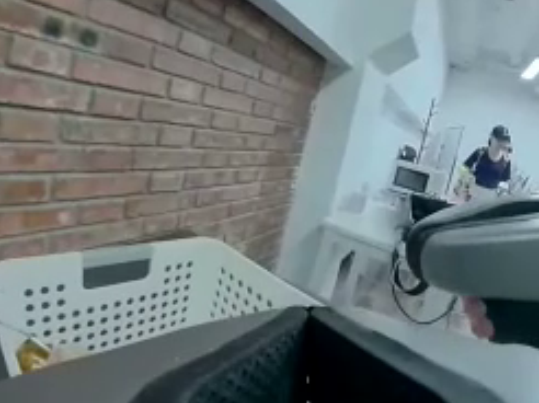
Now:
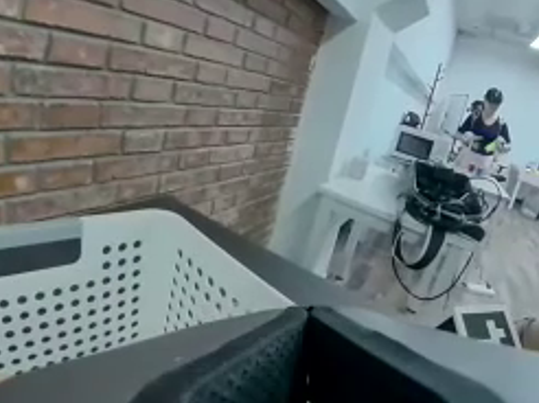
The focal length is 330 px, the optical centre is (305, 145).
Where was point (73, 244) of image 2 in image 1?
[144, 263]
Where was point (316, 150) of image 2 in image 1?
[318, 186]
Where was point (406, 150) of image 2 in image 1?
[402, 183]
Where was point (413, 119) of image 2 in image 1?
[409, 153]
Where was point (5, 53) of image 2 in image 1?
[55, 106]
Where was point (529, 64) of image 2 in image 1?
[520, 94]
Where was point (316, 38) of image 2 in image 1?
[316, 84]
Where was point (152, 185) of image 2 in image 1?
[172, 220]
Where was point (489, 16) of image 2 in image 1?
[480, 50]
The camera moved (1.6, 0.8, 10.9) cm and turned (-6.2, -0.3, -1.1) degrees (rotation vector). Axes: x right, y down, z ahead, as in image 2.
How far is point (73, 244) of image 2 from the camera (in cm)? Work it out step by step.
In image 1: (144, 263)
Lens distortion: too large to triangulate
Depth ≈ 23.7 cm
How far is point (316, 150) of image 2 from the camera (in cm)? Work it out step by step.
In image 1: (318, 186)
Lens distortion: small
Without the rotation = (318, 186) rotated by (6.2, 0.3, 1.1) degrees = (319, 150)
Disparity in x = 319 - 316 = 3 px, too small to triangulate
Depth ≈ 142.9 cm
